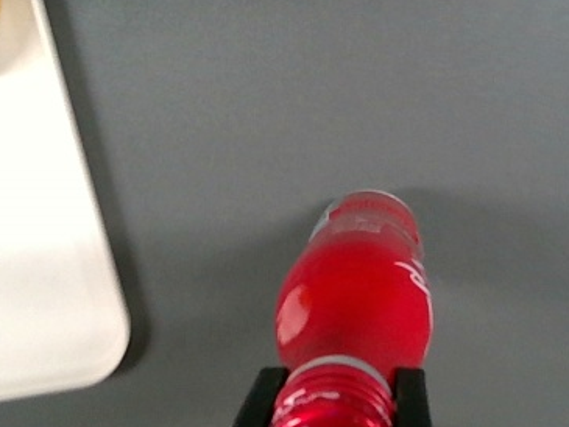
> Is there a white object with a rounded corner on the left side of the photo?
Yes, there is.
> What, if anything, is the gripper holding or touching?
The gripper appears to be holding a red bottle by its neck.
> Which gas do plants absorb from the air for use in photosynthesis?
Plants absorb carbon dioxide for use in photosynthesis.
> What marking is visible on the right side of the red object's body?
Part of a white, curving, script-like marking is visible there.
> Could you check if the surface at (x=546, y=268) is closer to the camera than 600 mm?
yes
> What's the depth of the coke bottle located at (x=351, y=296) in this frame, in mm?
174
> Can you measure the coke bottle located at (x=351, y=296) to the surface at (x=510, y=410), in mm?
228
